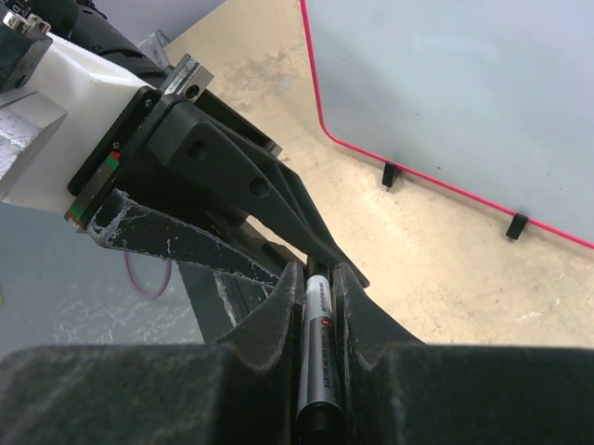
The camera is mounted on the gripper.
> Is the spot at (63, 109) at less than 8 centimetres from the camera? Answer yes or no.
No.
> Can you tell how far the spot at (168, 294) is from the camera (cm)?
About 56.0 centimetres.
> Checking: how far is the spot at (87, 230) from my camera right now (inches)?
About 5.9 inches.
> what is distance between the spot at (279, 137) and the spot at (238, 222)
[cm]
About 38.5 centimetres.
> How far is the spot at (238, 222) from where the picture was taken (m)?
About 0.207 metres.
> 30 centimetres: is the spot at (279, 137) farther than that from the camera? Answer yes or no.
Yes.
